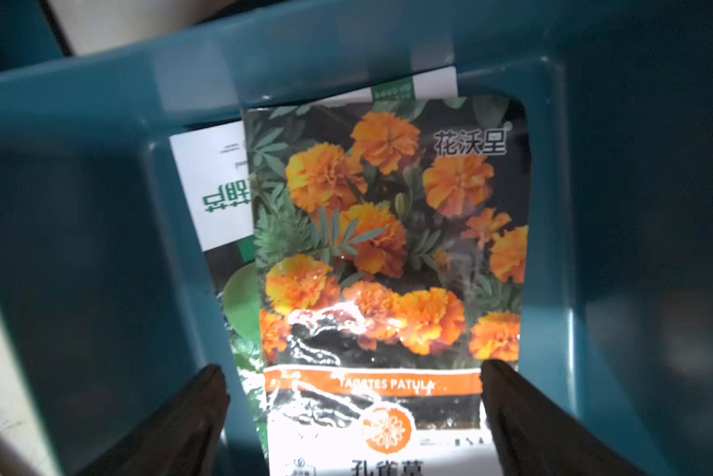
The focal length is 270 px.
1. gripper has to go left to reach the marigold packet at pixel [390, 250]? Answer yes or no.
No
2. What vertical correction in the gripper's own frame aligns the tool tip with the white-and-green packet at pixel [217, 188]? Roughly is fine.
0.05 metres up
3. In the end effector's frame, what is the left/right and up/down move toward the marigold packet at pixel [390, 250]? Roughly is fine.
0.02 metres right / 0.03 metres up
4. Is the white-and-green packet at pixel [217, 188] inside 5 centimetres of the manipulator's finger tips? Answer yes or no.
No
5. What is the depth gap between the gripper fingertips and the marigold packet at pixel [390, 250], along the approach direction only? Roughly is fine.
0.03 metres
